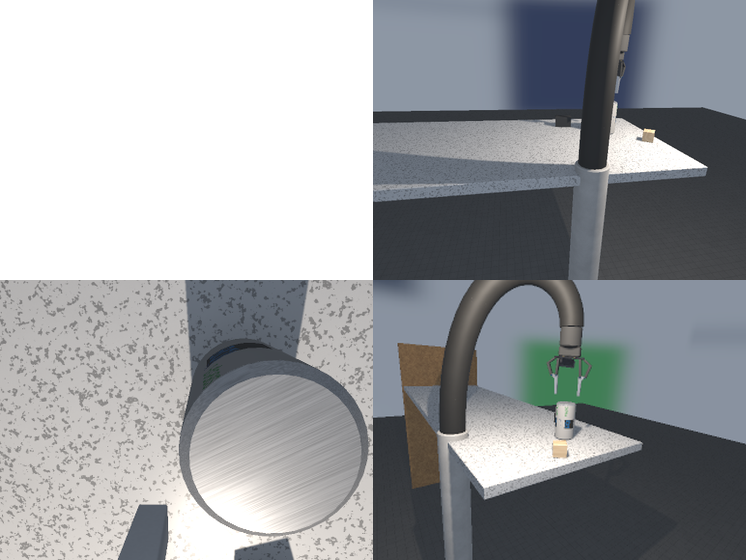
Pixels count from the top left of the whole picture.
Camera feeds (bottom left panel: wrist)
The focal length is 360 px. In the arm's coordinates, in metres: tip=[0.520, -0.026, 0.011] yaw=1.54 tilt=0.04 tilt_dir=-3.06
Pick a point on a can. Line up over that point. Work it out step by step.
Can: pixel (270, 440)
Spot straight below the gripper: (275, 478)
Error right in the image ≈ -0.002 m
Error up in the image ≈ 0.014 m
Image right, in the arm's axes = (cos(yaw), sin(yaw)) = (cos(1.54), sin(1.54)) = (0.031, 1.000)
Image up, in the arm's axes = (-sin(yaw), cos(yaw)) = (-1.000, 0.031)
Move = error right × image right + error up × image up = -0.002 × (0.031, 1.000) + 0.014 × (-1.000, 0.031) = (-0.014, -0.002) m
Target = tip + move = (0.520, -0.026) + (-0.014, -0.002) = (0.506, -0.028) m
Length of the move = √((-0.014)² + (-0.002)²) = 0.014 m
Lined up to begin with (within 0.02 m)? 0.014 < 0.02, so yes
